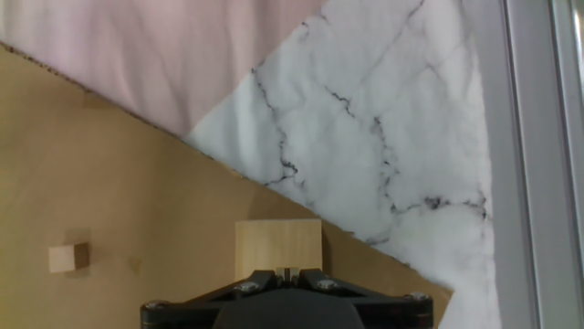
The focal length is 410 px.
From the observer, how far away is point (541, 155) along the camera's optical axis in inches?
13.90

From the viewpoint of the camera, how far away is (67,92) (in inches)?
13.88

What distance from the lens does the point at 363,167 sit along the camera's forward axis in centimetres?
34.8

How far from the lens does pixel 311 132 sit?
352mm

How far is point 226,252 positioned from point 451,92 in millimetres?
232

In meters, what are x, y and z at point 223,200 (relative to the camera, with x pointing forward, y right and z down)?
(0.343, -0.060, 0.033)

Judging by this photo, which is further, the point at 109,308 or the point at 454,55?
the point at 454,55

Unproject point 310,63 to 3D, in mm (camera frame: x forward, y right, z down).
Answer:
(358, 14, -84)

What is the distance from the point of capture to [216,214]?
1.120ft

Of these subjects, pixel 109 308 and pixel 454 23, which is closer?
pixel 109 308

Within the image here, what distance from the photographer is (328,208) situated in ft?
1.132

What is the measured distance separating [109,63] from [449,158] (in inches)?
11.94

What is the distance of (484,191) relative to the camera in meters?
0.346

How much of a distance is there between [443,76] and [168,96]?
23.7 centimetres

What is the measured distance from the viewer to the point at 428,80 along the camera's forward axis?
1.166 feet

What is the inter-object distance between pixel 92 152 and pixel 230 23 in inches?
6.32

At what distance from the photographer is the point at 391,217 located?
0.343 m

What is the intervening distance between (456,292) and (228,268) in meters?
0.187

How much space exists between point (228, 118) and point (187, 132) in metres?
0.037

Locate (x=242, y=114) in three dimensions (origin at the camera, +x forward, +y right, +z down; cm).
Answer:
(35.4, -4.5, -4.0)
